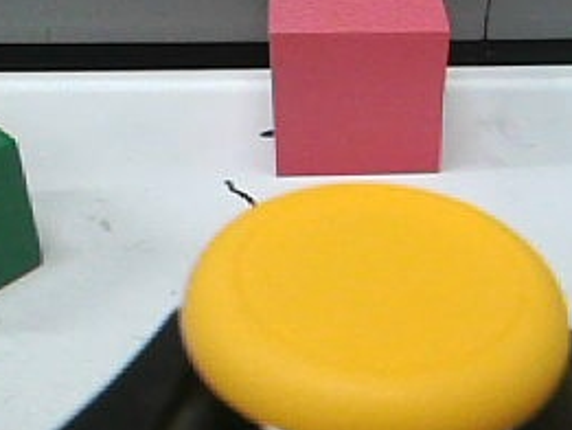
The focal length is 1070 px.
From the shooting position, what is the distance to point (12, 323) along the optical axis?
33.2cm

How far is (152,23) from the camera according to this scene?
432 millimetres

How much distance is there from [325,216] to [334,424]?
0.03 m

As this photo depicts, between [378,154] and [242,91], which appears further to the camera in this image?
[242,91]

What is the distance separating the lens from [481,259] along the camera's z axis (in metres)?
0.11

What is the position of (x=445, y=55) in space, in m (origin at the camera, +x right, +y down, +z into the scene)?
(0.053, -0.052, 0.349)

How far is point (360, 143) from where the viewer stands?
37.3 centimetres

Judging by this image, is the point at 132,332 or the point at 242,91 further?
the point at 242,91

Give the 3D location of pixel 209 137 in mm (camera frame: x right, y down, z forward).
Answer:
(-28, -29, 402)

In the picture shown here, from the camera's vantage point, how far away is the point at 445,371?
0.10 meters

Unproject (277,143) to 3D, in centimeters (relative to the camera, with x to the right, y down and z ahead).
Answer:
(-0.3, -2.5, 37.6)

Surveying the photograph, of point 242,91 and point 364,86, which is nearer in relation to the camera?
point 364,86

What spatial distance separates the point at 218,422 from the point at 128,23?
0.35 m

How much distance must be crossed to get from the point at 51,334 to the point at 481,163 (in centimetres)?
16.0

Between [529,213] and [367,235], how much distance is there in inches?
10.38

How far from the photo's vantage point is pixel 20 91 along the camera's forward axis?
1.398ft

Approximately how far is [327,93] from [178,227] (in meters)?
0.07

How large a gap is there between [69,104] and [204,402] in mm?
332

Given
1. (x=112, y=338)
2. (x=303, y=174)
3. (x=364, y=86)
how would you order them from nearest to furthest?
(x=112, y=338) < (x=364, y=86) < (x=303, y=174)

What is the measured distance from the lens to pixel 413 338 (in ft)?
0.32

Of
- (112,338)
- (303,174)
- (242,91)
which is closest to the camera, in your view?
(112,338)

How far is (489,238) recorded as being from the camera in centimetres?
11.1

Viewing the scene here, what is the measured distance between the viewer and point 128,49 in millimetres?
441
